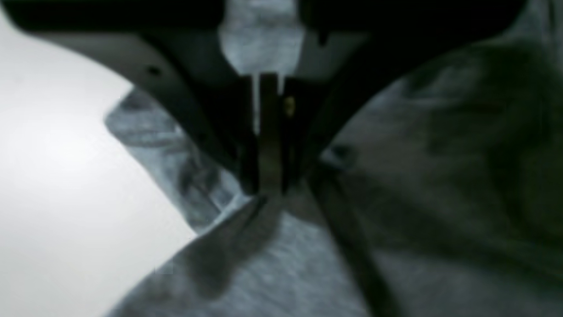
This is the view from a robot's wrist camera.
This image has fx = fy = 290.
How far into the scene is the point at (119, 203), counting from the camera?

0.153 meters

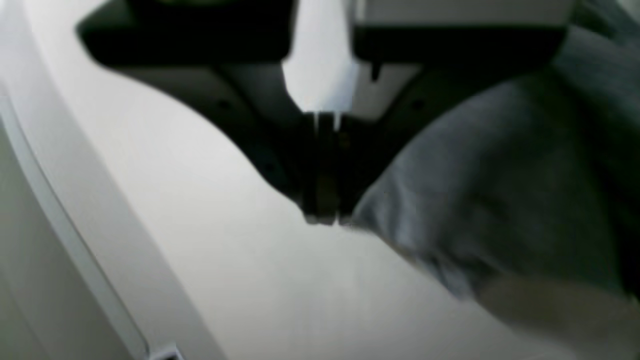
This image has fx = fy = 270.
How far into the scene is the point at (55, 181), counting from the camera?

0.433 meters

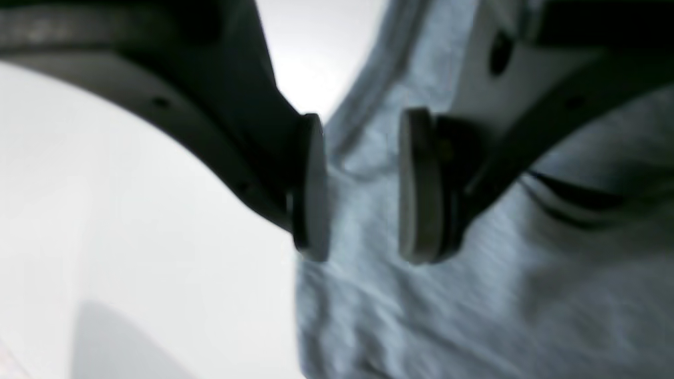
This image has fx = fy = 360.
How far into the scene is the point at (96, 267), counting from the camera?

0.366 meters

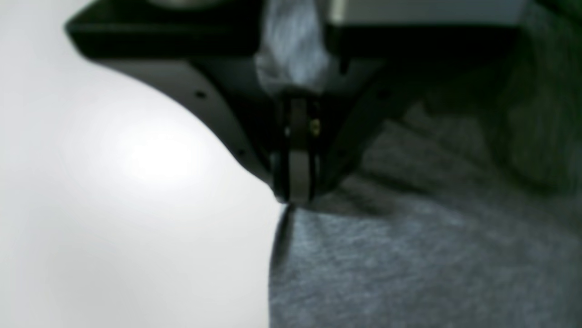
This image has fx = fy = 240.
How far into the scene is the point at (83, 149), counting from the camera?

0.137 meters

